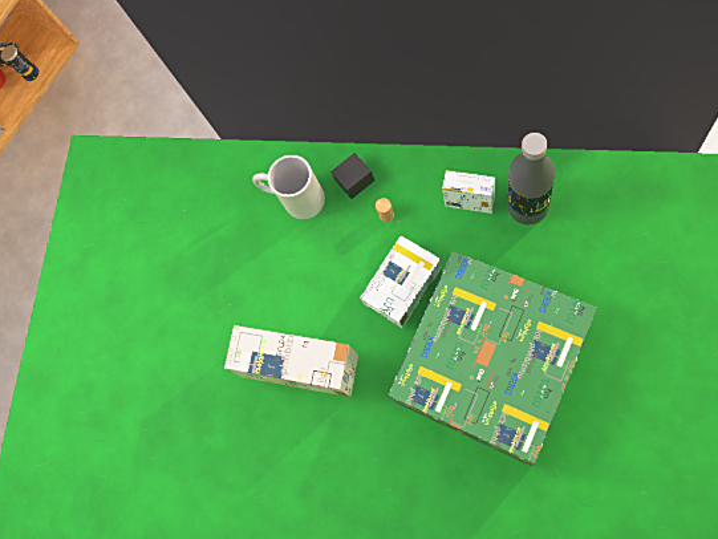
Find the distance between the bottle seen at 531,181 and the box seen at 469,191. (Unit: m)
0.12
Straight-line distance, the mug seen at 289,182 to pixel 248,238 (m)?
0.11
Do you think the block seen at 353,175 or the bottle seen at 531,181 is closer to the camera?
bottle
quick check: pixel 527,422 or the mug seen at 289,182 closer to cam?
pixel 527,422
Say which is more distant from the camera: pixel 183,112 or pixel 439,270.
pixel 183,112
What depth would a depth sensor at the camera report for the box seen at 469,191 (m)?
1.20
Pixel 33,218 or pixel 388,286, which one's closer?
pixel 388,286
